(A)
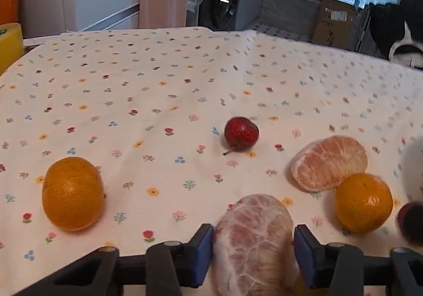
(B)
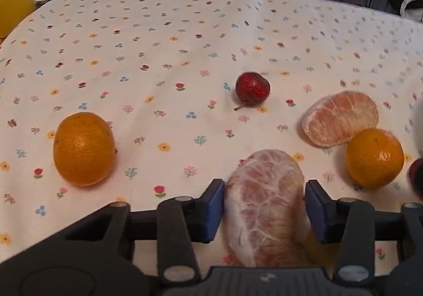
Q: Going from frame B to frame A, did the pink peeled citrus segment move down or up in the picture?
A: down
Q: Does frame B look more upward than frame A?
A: no
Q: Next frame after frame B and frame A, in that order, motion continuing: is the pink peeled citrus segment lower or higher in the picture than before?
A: lower
